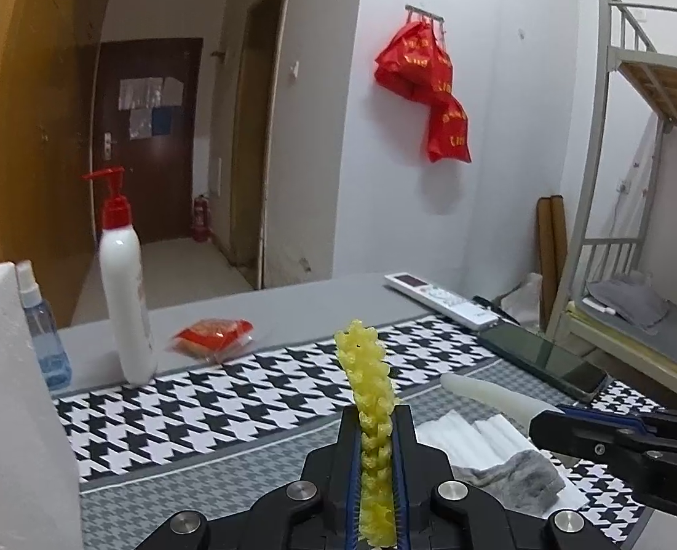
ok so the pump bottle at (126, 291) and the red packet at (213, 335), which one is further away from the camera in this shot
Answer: the red packet
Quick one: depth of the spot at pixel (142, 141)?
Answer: 3.14 m
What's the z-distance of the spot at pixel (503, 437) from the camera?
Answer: 0.27 m
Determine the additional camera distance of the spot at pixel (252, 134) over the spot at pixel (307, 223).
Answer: 0.92 m
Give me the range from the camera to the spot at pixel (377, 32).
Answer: 1.23 m
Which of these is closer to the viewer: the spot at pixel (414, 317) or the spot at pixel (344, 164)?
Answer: the spot at pixel (414, 317)
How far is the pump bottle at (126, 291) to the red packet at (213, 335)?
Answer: 0.11 m
